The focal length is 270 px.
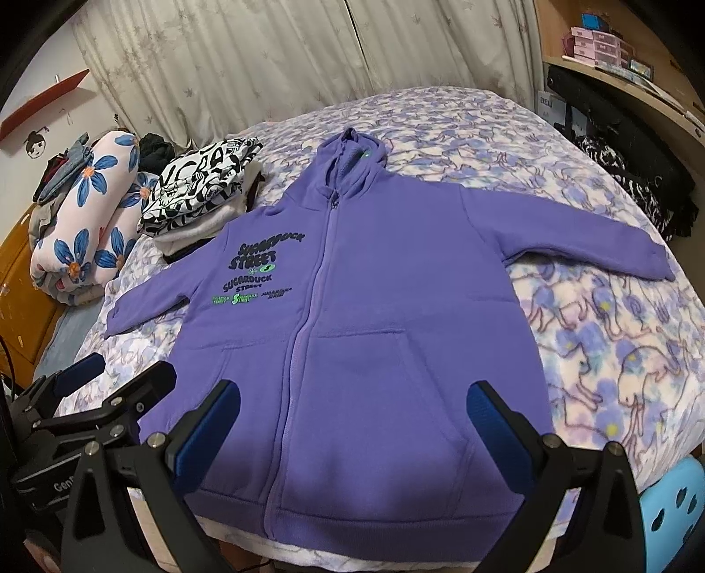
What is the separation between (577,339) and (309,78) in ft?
4.915

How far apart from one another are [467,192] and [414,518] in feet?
1.550

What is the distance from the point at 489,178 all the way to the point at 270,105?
4.223 ft

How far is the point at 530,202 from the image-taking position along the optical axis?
1.219 feet

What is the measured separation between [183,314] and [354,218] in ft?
1.160

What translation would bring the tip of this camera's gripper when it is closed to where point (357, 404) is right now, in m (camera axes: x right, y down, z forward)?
(0.002, 0.058, 0.112)

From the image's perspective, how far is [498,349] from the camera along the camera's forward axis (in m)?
0.238

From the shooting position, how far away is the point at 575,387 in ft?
0.639

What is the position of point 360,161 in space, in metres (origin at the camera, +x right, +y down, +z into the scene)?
(0.015, -0.323, 0.553)

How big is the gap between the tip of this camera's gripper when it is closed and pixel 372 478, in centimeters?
12.7

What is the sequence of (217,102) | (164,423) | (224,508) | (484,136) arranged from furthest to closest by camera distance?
(217,102)
(484,136)
(164,423)
(224,508)

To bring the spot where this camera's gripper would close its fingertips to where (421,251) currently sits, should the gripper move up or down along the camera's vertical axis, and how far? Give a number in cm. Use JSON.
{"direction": "up", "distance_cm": 10.7}

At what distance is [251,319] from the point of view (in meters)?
0.355

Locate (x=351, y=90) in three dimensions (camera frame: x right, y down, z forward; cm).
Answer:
(-1.2, -108.8, 106.2)

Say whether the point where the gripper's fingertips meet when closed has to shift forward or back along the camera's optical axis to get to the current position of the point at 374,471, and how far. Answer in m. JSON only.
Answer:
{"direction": "forward", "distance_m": 0.067}

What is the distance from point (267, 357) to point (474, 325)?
0.232 metres

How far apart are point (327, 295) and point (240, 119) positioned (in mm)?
1450

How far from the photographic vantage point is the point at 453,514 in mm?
155

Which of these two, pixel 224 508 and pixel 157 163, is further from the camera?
pixel 157 163

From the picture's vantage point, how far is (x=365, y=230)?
41.3 cm

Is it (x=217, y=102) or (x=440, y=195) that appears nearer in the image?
(x=440, y=195)

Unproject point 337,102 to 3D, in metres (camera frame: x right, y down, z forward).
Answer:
(-0.086, -1.049, 1.120)

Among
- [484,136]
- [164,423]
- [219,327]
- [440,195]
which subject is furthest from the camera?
[484,136]

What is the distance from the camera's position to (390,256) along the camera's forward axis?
0.364 m

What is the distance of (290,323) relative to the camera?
1.082 ft

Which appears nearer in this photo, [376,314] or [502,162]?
[376,314]

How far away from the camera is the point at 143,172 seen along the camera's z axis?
0.807 metres
